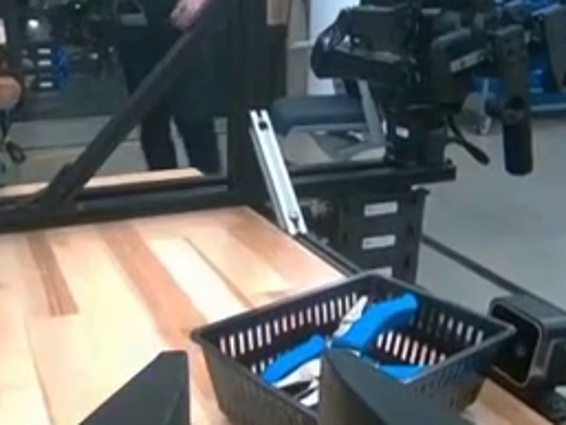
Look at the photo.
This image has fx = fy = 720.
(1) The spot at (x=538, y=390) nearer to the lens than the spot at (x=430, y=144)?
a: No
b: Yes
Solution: b: Yes
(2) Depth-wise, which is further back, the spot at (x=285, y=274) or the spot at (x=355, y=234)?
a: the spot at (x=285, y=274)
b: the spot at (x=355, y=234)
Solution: b: the spot at (x=355, y=234)
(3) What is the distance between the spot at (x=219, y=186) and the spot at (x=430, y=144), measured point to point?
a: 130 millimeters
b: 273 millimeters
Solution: b: 273 millimeters
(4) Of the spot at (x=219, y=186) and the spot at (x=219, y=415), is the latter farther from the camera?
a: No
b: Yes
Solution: a: No
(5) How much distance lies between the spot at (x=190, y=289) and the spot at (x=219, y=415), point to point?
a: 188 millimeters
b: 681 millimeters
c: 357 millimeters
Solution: a: 188 millimeters
